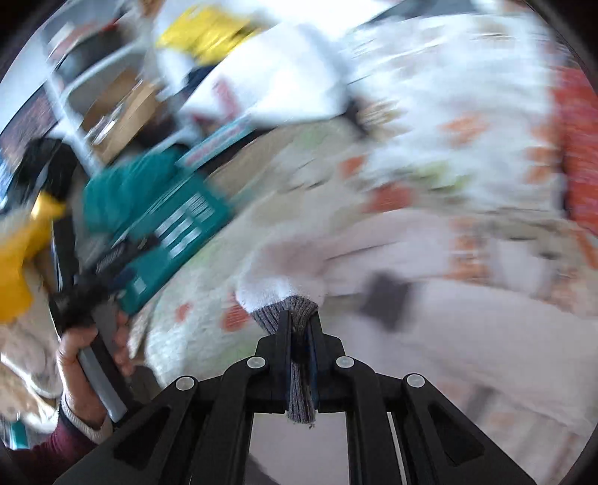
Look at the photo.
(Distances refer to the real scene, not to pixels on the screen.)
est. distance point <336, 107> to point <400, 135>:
30.8 cm.
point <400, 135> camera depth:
34.7 cm.
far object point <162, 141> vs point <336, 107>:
Point <162, 141>.
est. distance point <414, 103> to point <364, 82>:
13.1 cm.
